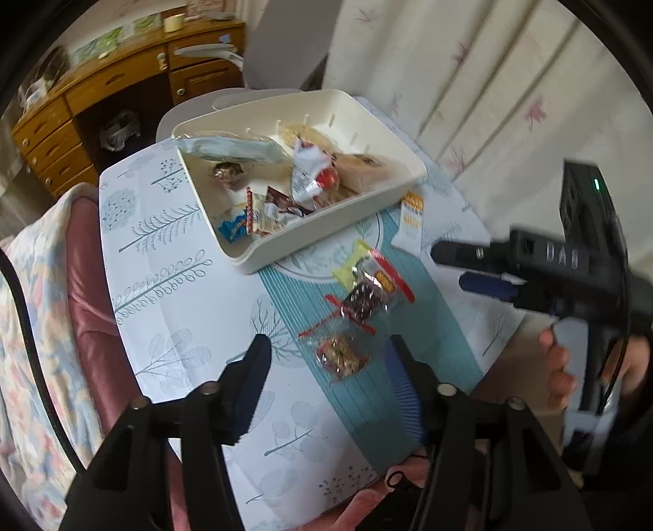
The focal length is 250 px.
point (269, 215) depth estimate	30.3 cm.
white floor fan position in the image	Not in this picture.
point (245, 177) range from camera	36.2 cm.
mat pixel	(183, 310)
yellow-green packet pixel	(352, 261)
